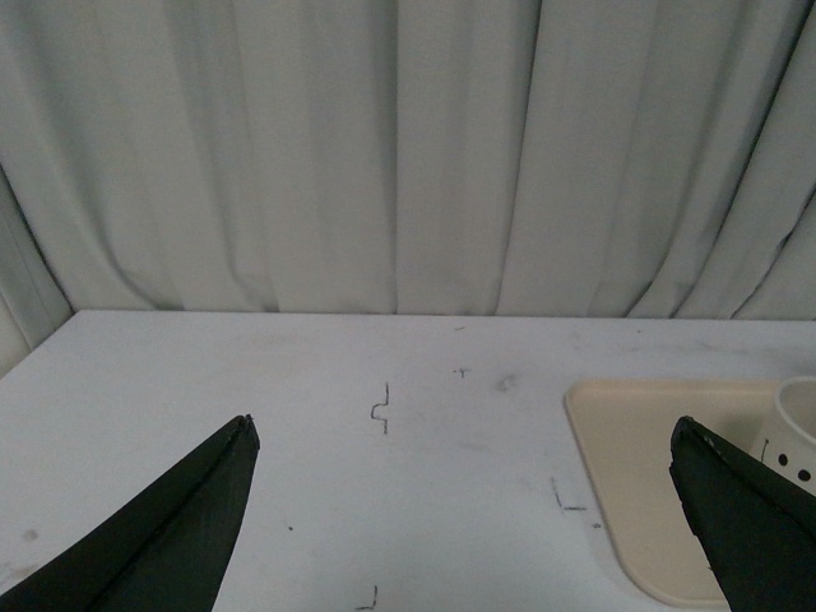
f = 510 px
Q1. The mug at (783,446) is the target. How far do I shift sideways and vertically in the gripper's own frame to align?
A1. 251 mm to the right; 184 mm down

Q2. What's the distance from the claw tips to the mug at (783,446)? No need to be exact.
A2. approx. 358 mm

